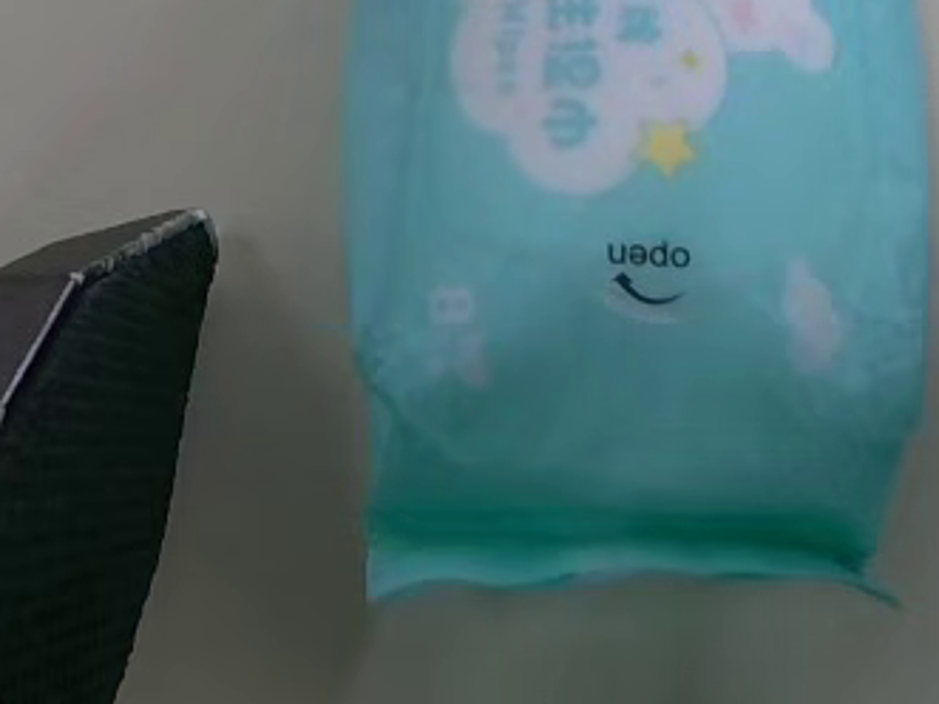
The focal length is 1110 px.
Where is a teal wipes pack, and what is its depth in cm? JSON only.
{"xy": [642, 114], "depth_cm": 9.5}
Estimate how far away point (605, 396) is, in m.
0.087
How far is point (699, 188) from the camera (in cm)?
9.2
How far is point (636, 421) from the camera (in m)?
0.087
